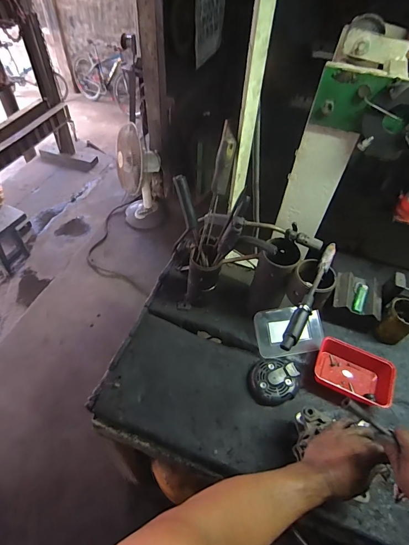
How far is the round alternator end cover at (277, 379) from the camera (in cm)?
77.1
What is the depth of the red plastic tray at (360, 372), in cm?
77.8
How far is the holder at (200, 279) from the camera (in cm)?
84.7
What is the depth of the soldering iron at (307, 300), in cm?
65.6
